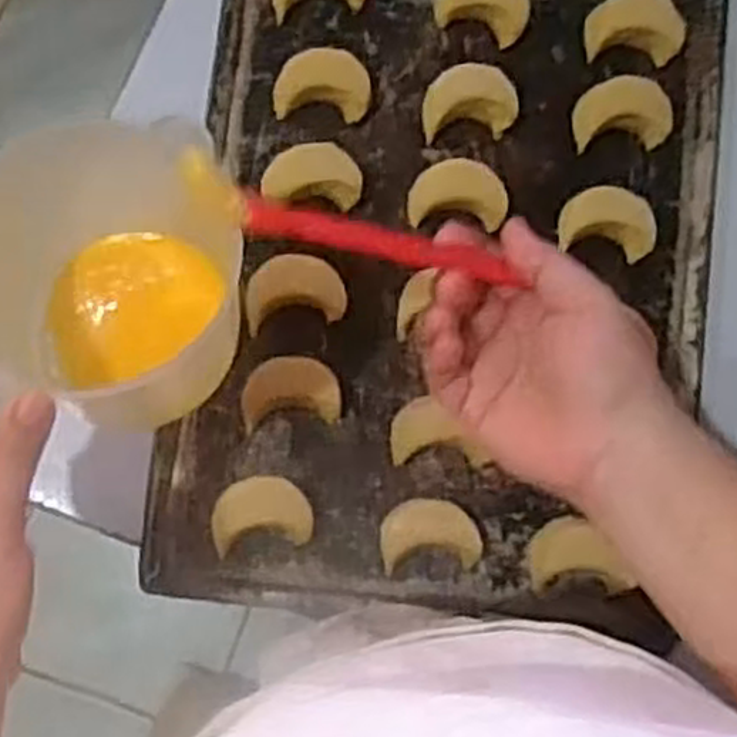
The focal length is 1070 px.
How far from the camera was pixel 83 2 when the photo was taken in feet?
4.961

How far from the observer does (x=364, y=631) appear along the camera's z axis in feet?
1.786

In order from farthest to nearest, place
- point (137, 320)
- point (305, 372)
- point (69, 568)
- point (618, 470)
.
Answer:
point (69, 568) → point (305, 372) → point (137, 320) → point (618, 470)

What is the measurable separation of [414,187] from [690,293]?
196 mm

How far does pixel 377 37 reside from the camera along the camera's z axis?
709 mm

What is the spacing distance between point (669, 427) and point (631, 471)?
0.081ft

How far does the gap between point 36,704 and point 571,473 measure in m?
1.127

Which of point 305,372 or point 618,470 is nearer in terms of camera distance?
point 618,470

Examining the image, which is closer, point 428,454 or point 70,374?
point 70,374

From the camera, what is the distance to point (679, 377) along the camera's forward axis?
2.283 feet

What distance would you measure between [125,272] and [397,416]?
0.648 ft

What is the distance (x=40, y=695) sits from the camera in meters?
1.399

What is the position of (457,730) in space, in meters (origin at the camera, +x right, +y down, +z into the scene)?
(0.026, 0.107, 0.318)

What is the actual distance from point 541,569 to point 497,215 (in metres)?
0.224

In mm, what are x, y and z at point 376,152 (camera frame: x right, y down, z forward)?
(5, -142, 699)

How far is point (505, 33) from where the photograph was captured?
0.708 m

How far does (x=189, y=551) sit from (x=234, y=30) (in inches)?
13.20

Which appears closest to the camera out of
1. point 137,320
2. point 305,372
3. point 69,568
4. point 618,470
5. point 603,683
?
point 603,683

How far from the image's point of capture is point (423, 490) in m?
0.666

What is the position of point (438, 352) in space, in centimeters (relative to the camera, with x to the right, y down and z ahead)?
(3.1, -0.7, 47.4)

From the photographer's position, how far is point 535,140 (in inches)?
27.87

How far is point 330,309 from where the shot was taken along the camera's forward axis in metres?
0.660
